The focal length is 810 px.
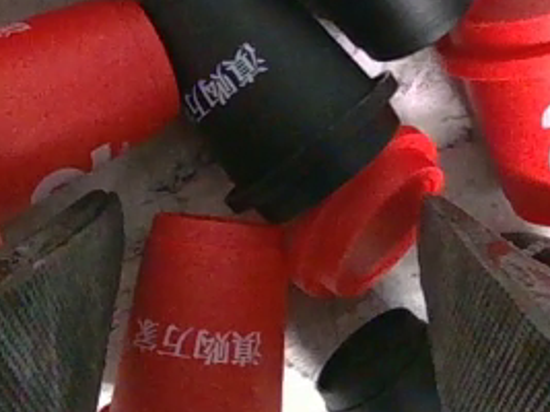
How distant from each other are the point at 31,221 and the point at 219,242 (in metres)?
0.04

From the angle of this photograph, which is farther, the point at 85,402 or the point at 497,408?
the point at 85,402

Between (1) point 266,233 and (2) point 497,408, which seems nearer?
(2) point 497,408

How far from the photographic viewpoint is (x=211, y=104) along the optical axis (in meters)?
0.13

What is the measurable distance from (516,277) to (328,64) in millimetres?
47

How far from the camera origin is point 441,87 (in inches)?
6.55

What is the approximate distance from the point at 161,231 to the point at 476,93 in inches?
2.54

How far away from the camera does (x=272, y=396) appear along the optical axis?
137 mm

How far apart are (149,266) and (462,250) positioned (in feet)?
0.16

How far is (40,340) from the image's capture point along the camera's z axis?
108 millimetres

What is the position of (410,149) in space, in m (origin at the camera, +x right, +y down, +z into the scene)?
(0.024, -0.010, 0.139)

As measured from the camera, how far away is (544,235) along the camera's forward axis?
175 mm

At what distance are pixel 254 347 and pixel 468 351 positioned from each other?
3.5cm

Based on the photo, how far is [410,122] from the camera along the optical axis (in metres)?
0.17

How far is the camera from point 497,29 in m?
0.14

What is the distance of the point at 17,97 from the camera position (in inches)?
4.68

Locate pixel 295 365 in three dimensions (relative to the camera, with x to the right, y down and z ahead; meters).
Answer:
(0.004, 0.032, 0.170)

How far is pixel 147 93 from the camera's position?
0.13m

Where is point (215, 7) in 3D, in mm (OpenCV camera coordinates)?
(-10, -32, 127)

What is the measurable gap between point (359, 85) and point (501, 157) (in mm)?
40
